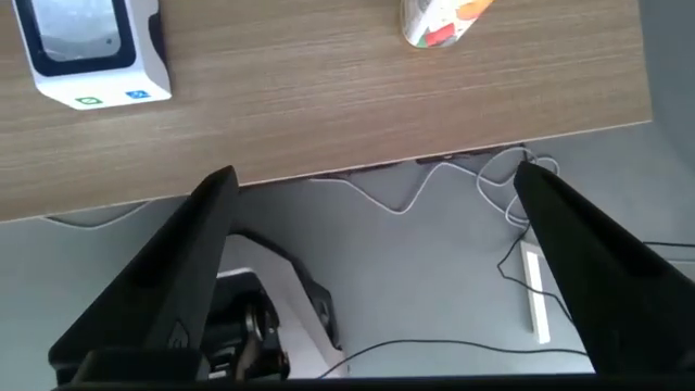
Prompt: What's the distance to the scanner @ (87, 49) from the camera position?
(A) 23.9 inches
(B) 5.9 inches
(C) 11.8 inches
Response: (C)

Prompt: What's the distance to pixel (594, 280) from the camera position?
(A) 3.3 inches
(B) 6.0 inches
(C) 11.0 inches
(D) 20.0 inches
Response: (A)

Prompt: What's the distance to pixel (49, 114) from the camera position?
(A) 32.0 inches
(B) 21.0 inches
(C) 13.9 inches
Response: (C)

